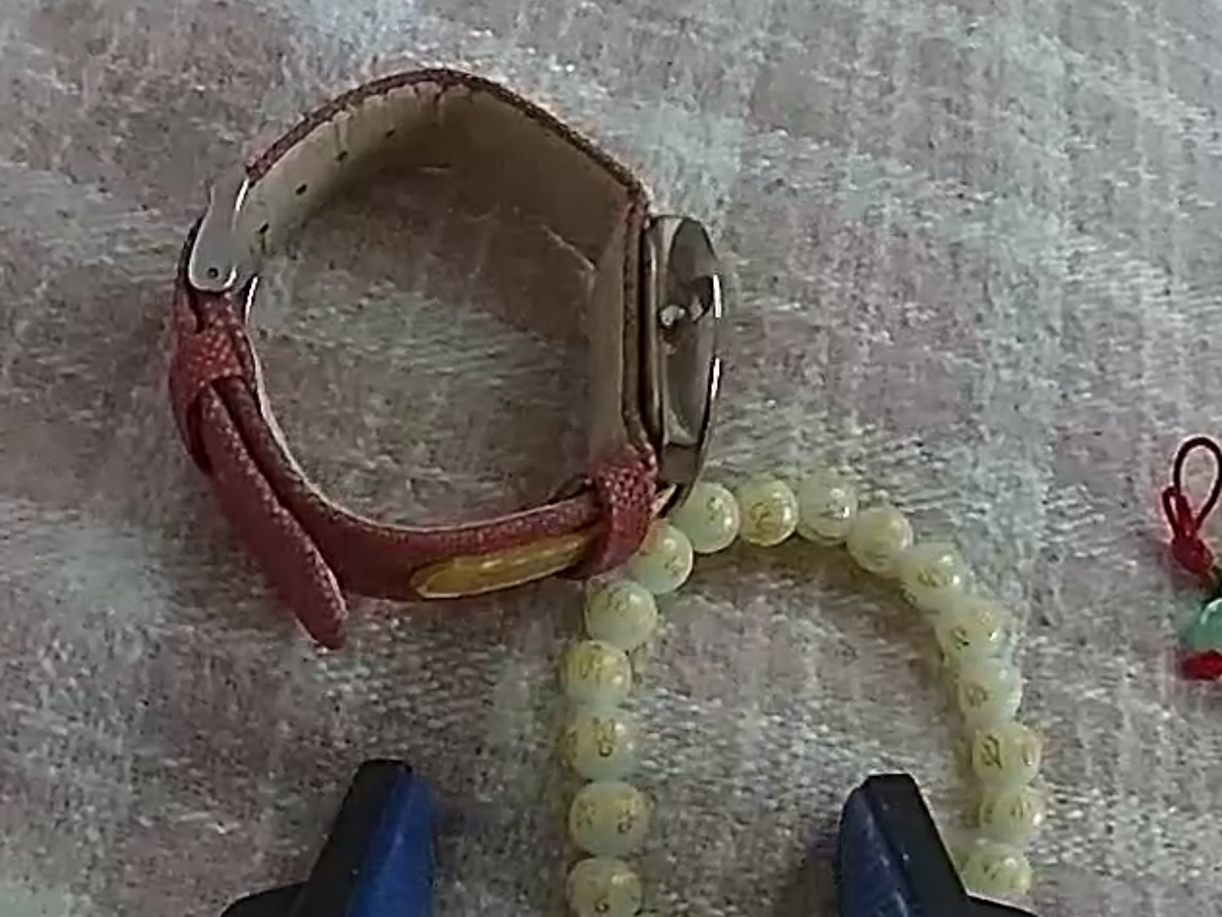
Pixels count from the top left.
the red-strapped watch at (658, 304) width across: 5.6 centimeters
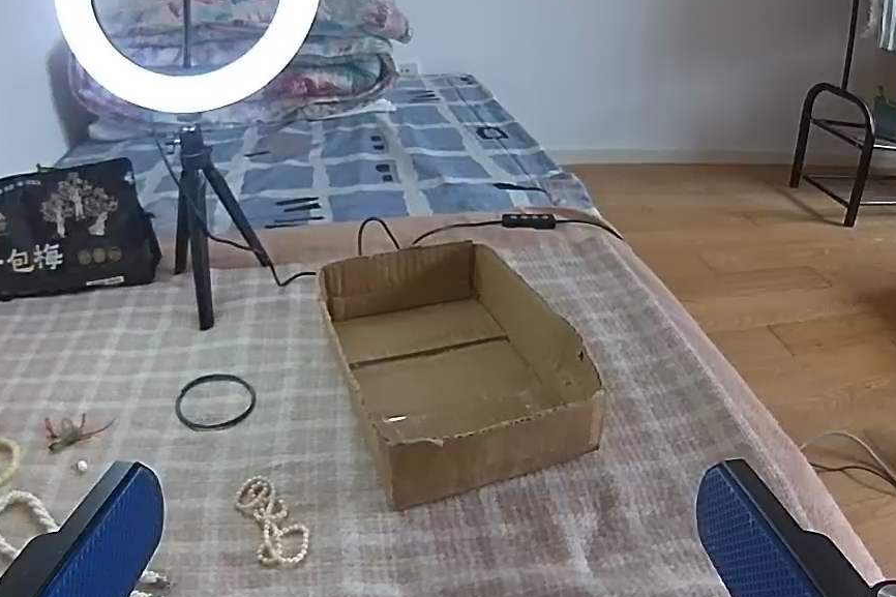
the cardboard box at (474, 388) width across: 18.5 centimeters
